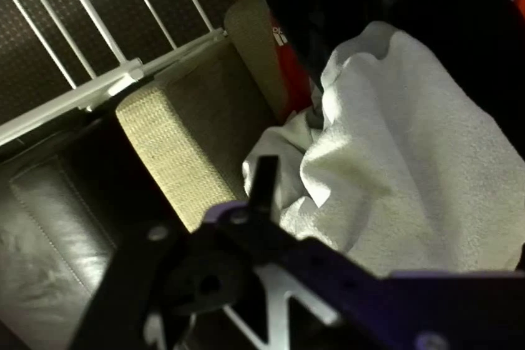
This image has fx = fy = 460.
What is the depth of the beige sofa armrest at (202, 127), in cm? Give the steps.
Actual span ≈ 21.3 cm
Endpoints: (166, 69), (243, 192)
Span in pixels = sqrt((243 - 166)^2 + (192 - 69)^2) = 145 px
Depth = focal length * actual span / span in pixels = 460 * 21.3 / 145 = 67.6 cm
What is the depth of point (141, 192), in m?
0.789
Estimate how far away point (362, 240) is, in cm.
35.9
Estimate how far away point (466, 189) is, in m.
0.352
